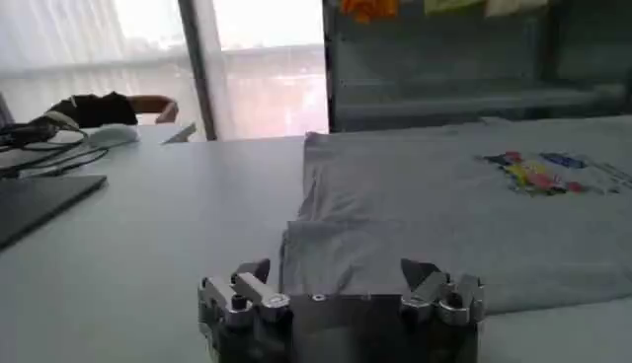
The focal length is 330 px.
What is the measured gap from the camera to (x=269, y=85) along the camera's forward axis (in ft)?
5.688

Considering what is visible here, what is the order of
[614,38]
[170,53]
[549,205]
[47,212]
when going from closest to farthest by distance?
[549,205] < [47,212] < [614,38] < [170,53]

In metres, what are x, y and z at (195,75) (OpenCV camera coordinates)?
(-0.652, -0.590, 1.735)

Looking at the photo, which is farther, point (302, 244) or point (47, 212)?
point (47, 212)

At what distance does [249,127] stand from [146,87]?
2.030 feet

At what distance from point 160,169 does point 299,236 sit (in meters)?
0.332

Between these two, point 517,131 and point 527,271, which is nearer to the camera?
point 527,271

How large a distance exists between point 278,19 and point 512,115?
119.7cm

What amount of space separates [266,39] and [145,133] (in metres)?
1.073

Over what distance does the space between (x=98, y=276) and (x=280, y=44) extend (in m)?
1.571

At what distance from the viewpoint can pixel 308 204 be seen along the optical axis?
0.384m

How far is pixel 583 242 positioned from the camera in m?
0.282

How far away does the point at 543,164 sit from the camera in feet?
1.457

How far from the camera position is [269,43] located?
1649 mm

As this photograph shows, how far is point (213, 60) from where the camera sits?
5.627 feet

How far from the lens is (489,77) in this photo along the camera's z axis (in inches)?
57.62

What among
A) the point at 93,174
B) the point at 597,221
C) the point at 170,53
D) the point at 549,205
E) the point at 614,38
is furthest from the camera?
the point at 170,53

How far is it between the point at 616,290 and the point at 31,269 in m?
0.488

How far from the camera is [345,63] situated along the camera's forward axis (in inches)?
57.57

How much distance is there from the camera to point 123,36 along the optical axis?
172.0 centimetres

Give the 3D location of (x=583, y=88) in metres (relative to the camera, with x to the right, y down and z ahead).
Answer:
(0.969, -0.355, 1.177)

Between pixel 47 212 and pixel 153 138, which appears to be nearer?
pixel 47 212

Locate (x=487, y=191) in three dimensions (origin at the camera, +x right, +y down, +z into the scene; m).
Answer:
(0.200, 0.007, 0.382)
